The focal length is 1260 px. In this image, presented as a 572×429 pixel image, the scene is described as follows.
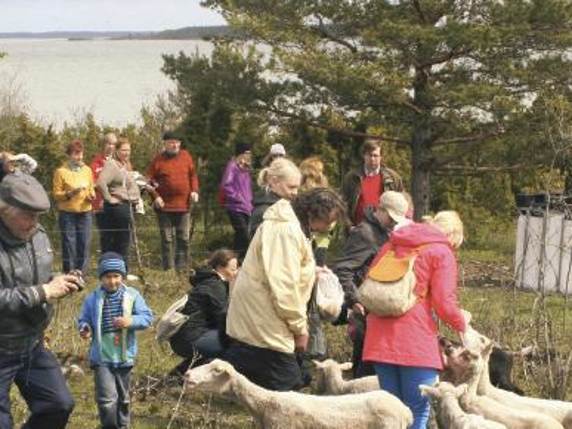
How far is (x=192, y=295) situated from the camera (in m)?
8.69

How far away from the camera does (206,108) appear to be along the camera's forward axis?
69.6ft

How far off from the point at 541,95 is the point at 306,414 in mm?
13826

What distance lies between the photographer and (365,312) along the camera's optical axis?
23.9 ft

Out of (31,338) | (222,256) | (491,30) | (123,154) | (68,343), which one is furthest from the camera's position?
(491,30)

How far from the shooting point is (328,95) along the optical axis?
20270 mm

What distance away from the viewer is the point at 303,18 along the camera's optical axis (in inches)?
811

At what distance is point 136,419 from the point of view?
29.4ft

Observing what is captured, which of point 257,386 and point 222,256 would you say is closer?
point 257,386

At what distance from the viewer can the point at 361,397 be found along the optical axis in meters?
6.98

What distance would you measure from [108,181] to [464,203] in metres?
9.25

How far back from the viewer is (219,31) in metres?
21.6

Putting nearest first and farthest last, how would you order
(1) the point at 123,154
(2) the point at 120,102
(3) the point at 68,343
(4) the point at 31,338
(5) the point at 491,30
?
(4) the point at 31,338 < (3) the point at 68,343 < (1) the point at 123,154 < (5) the point at 491,30 < (2) the point at 120,102

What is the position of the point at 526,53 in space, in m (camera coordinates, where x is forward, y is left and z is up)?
(19.95, -3.84, 2.56)

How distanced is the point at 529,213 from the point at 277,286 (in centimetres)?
730

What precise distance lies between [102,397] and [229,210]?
706cm

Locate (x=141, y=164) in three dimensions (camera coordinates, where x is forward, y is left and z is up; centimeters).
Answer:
(2264, 257, 88)

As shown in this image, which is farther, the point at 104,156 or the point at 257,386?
the point at 104,156

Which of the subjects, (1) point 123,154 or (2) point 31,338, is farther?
(1) point 123,154

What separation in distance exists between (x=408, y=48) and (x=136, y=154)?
585cm

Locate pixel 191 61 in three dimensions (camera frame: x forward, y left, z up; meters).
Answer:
(21.26, 1.58, 2.57)

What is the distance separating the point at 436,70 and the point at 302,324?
13.9m

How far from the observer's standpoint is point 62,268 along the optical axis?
47.3 feet
